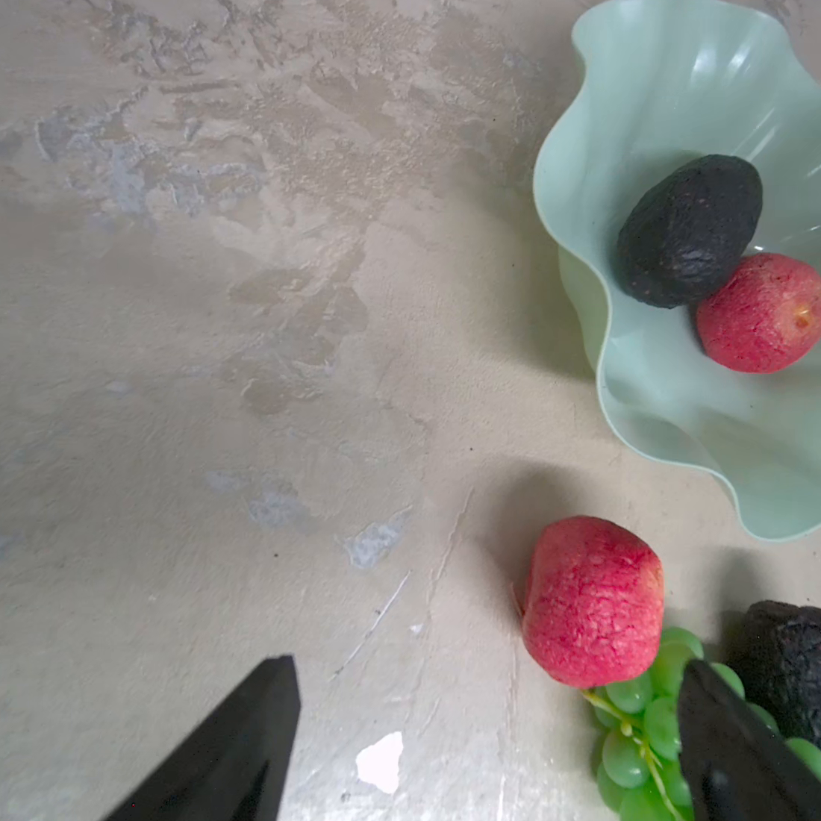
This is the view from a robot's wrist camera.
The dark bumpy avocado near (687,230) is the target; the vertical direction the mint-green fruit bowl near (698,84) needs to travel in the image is down.
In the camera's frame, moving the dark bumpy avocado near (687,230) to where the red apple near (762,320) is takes 4.3 centimetres to the right, 3.4 centimetres down and 1.8 centimetres forward.
